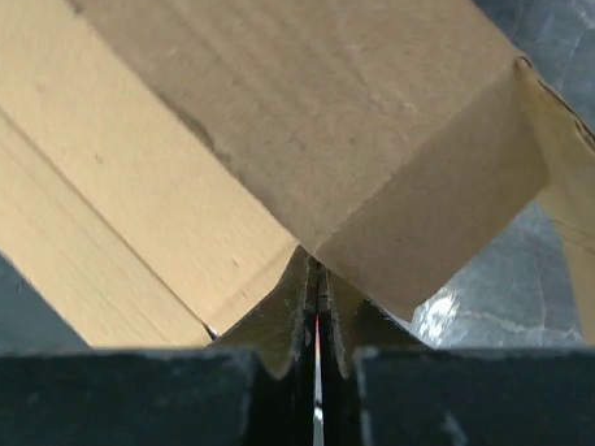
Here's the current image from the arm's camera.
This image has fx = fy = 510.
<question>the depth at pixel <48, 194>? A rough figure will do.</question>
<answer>228mm</answer>
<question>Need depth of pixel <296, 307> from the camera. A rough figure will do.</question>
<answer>98mm</answer>
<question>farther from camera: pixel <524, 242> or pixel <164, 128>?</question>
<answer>pixel <164, 128></answer>
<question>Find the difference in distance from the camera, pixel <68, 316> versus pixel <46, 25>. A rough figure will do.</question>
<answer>42mm</answer>
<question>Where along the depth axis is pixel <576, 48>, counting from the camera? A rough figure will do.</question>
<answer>152mm</answer>
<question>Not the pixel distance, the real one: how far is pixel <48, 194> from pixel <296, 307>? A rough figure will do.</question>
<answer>171mm</answer>
